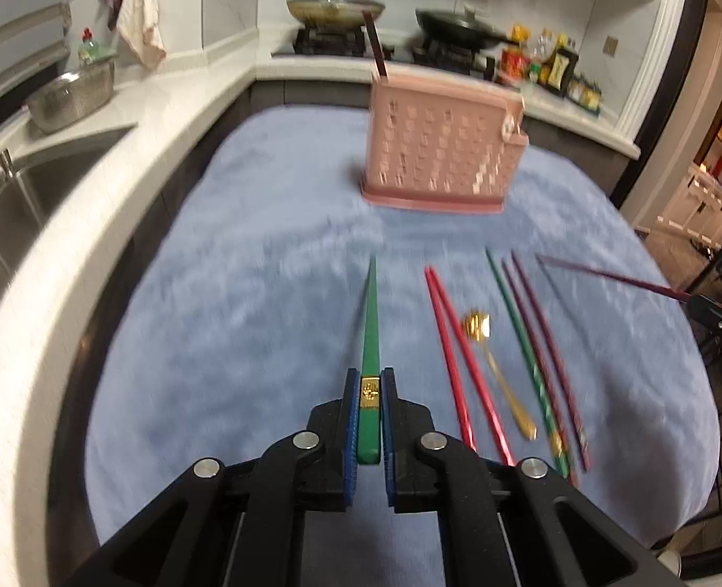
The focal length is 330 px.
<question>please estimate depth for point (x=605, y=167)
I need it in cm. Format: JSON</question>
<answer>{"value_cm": 88.5}</answer>
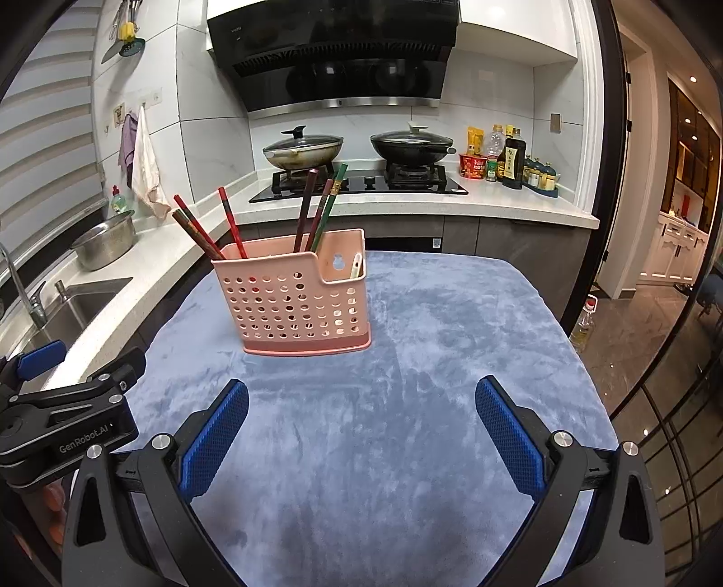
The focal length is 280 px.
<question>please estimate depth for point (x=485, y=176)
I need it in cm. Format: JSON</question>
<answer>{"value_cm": 109.4}</answer>
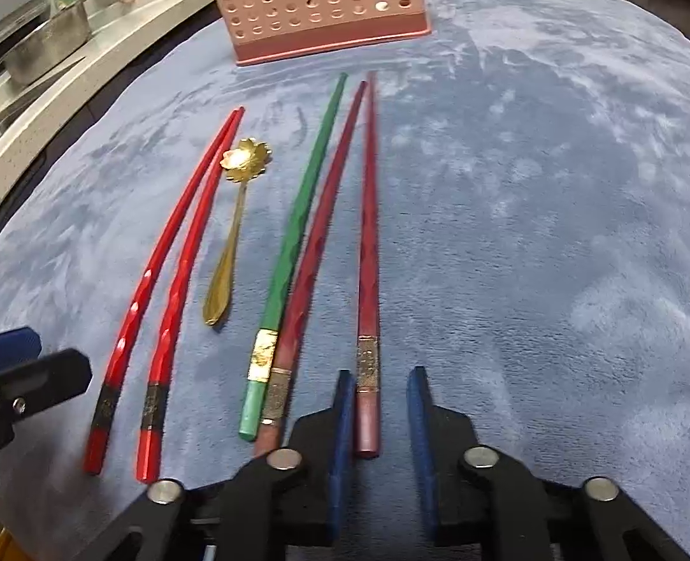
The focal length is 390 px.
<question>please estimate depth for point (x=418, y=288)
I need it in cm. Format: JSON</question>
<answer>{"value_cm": 14.3}</answer>
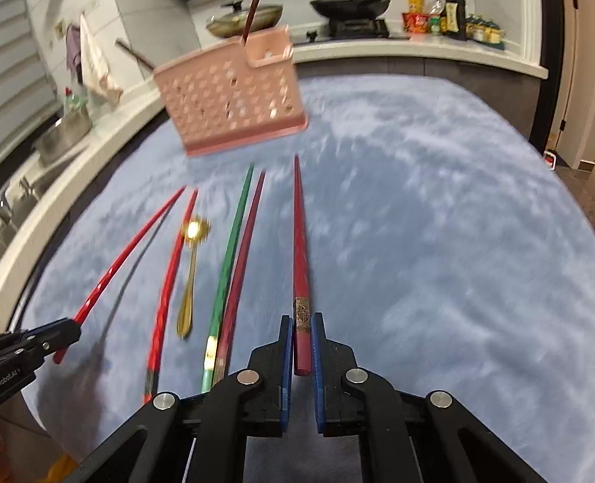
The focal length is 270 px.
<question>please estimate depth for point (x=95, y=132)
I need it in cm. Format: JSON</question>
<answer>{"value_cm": 63.6}</answer>
